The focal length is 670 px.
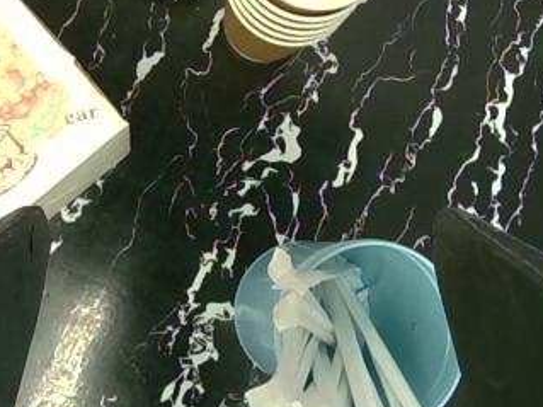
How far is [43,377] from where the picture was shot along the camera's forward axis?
48.2cm

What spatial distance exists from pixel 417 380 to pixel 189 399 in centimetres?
18.0

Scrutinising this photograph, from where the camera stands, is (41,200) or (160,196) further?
(160,196)

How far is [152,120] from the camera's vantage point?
0.510 meters

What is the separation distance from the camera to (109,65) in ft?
1.658

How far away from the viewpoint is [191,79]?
1.704 feet

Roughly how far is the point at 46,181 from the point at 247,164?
0.183 m

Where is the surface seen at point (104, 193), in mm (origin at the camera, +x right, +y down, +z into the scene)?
(-125, -8, 499)

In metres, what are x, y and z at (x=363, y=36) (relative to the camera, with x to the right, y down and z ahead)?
(0.077, -0.141, 0.554)

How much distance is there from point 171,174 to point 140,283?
0.277 ft

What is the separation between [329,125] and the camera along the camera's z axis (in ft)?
1.778

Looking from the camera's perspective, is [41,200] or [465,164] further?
[465,164]

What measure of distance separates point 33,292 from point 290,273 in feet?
0.615

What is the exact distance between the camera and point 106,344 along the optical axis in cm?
49.3

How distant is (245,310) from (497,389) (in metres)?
0.393

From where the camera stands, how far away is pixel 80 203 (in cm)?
49.5

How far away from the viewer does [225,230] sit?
0.518 m

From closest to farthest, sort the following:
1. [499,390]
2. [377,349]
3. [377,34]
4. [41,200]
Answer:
[499,390] < [41,200] < [377,349] < [377,34]

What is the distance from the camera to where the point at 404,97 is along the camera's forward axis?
55.8cm

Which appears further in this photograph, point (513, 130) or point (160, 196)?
point (513, 130)

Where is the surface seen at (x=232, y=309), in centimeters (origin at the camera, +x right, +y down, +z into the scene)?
(-3.0, 7.9, 51.5)

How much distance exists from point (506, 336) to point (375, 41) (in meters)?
0.472

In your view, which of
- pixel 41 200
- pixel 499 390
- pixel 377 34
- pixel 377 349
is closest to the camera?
pixel 499 390
